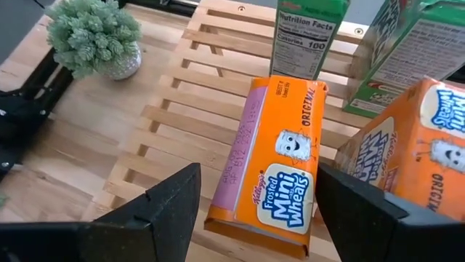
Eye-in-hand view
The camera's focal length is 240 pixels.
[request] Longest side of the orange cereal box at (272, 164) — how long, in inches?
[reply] 2.9 in
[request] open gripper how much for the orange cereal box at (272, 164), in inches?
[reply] 1.5 in
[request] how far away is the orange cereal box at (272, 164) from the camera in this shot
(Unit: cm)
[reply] 9.4 cm
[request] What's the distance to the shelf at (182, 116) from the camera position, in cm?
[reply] 24.6 cm
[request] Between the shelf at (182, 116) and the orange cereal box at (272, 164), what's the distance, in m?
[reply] 0.170 m
